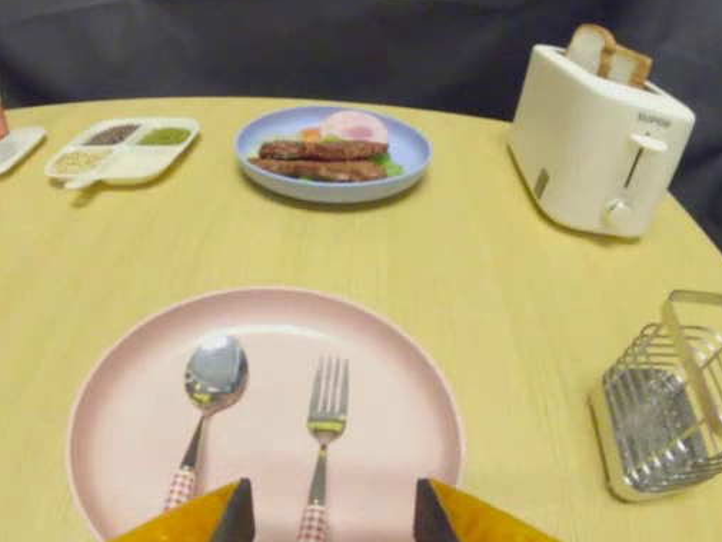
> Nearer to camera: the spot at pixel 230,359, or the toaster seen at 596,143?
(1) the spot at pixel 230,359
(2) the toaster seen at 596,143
1
